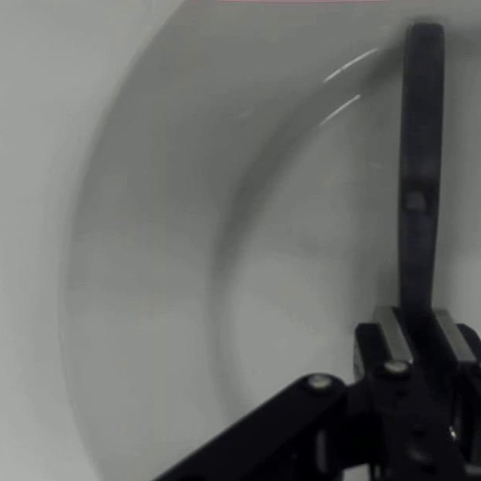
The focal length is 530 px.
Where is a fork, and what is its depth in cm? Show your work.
Pixel: (421, 141)
Edge pixels: (399, 170), (440, 172)
Apparent size = sqrt((440 - 399)^2 + (172 - 170)^2) = 41 px
Actual size ≈ 1.1 cm
Depth = focal length * actual size / apparent size = 530 * 1.1 / 41 = 14.2 cm
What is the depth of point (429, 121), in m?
0.146
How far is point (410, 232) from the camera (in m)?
0.155
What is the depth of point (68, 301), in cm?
15.0
